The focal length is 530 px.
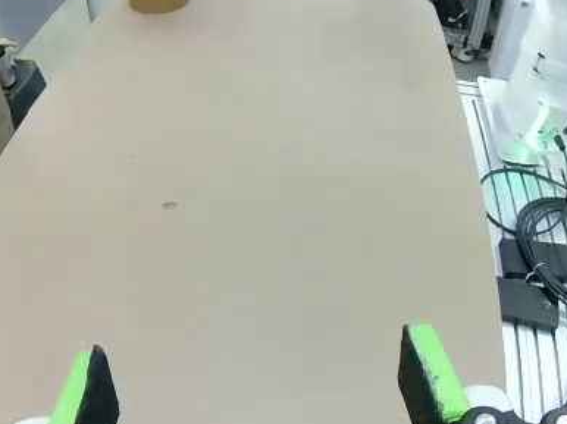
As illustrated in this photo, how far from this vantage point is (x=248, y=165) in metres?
0.619

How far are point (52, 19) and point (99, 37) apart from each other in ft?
6.983

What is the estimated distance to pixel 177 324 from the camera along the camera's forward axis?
0.479 metres

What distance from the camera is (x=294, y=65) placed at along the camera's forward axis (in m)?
0.759

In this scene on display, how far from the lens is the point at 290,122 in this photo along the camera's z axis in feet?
2.207

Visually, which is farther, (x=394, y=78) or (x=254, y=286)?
(x=394, y=78)

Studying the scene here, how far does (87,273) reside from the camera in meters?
0.507

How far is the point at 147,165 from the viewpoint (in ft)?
2.002

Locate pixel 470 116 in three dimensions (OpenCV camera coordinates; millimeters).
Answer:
(355, -173, 949)

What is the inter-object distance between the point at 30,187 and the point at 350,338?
1.317ft

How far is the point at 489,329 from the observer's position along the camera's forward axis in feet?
1.625

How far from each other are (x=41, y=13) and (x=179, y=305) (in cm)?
272.5

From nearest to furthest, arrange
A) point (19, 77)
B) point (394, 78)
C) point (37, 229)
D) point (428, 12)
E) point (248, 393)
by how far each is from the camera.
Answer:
point (248, 393) → point (37, 229) → point (394, 78) → point (428, 12) → point (19, 77)

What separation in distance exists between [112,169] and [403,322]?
0.368 m

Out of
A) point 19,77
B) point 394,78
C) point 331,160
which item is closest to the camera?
point 331,160

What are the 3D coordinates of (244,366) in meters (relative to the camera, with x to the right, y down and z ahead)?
(-0.032, 0.136, 0.457)

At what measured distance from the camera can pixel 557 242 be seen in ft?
2.475

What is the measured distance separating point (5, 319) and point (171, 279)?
171mm

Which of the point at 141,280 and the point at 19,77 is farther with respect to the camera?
the point at 19,77

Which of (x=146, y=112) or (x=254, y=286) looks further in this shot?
(x=146, y=112)

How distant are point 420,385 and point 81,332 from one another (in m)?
0.420

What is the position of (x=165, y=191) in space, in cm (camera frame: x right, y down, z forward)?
(-13.2, -2.3, 58.6)

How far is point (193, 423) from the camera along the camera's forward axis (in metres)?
0.419
